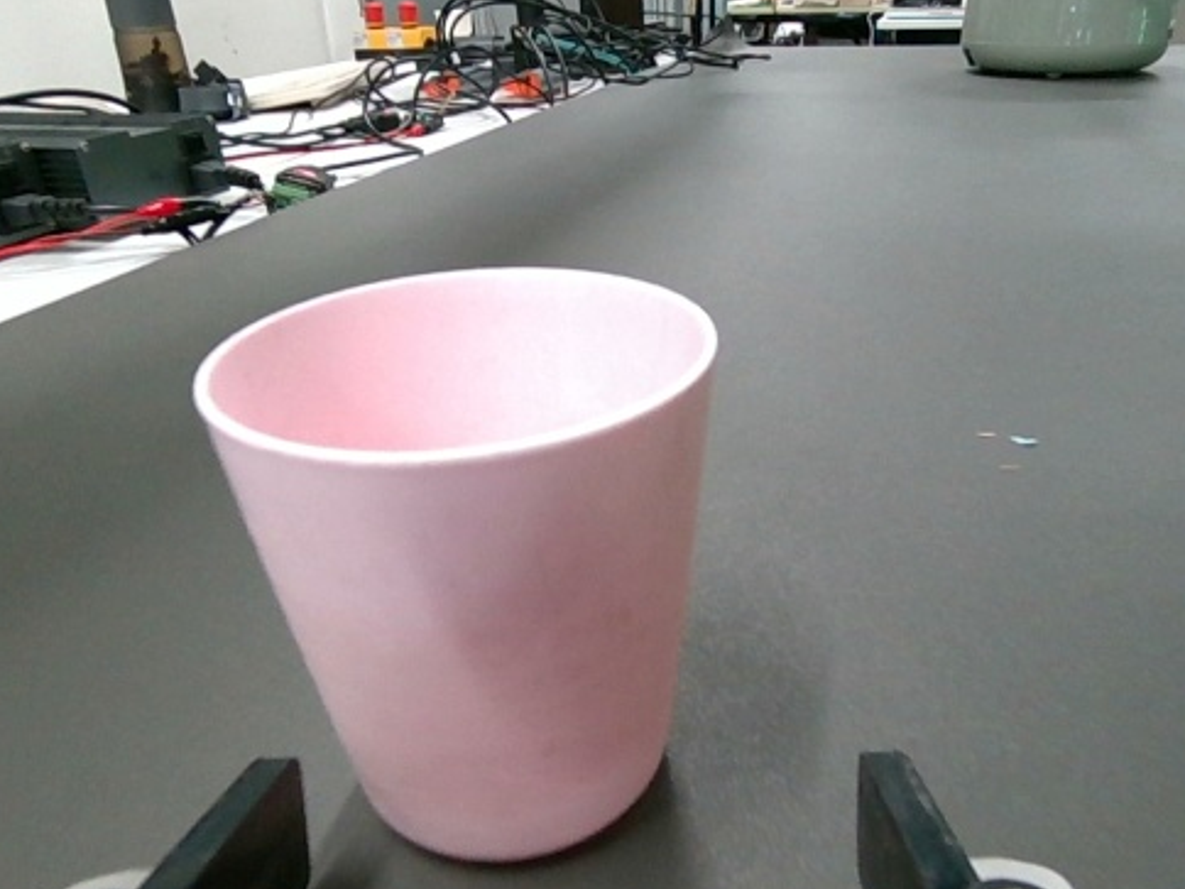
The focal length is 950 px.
Measured across, the pink cup comes to 0.063m.
The real-world length of the pink cup comes to approximately 0.099m.
Along the camera's viewing axis, the pink cup is 0.121m out.
